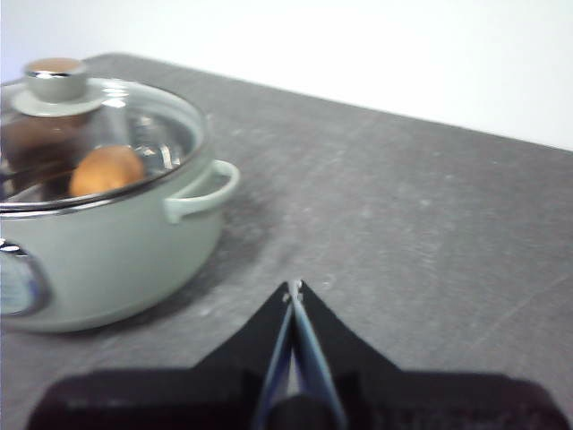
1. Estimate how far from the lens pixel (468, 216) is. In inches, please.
20.3 in
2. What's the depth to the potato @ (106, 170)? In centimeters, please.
37.0 cm
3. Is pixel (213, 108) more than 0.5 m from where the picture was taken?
yes
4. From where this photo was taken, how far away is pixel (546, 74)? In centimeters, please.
64.0 cm
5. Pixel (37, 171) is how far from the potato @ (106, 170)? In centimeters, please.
10.5 cm
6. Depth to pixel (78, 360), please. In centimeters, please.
33.1 cm
